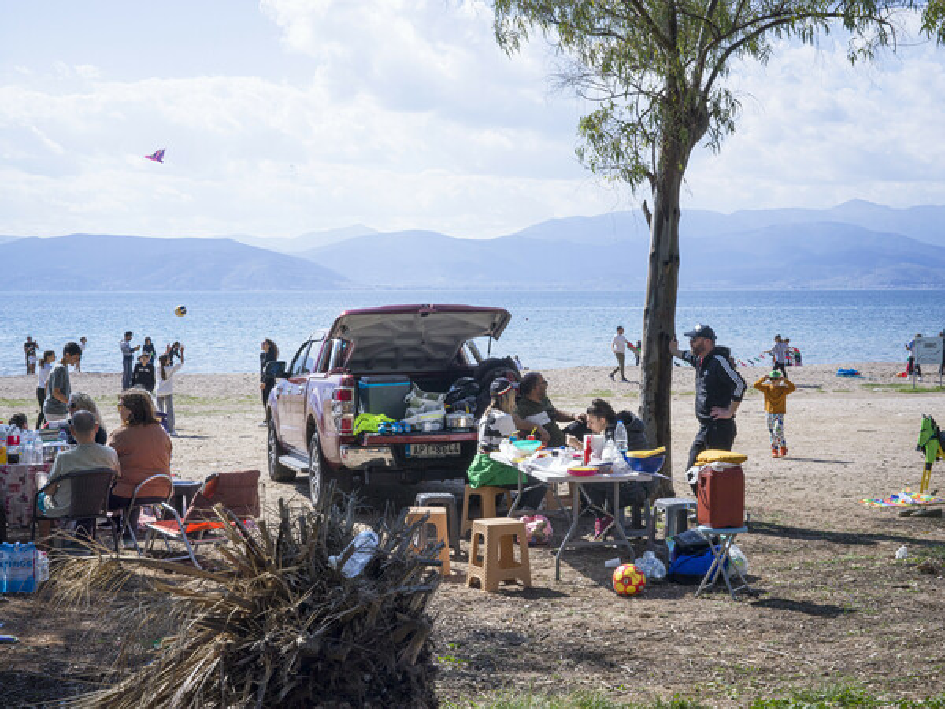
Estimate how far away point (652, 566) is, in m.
7.52
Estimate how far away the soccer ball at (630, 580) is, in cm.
715.2
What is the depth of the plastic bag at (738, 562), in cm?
733.6
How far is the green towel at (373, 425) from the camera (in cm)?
976.6
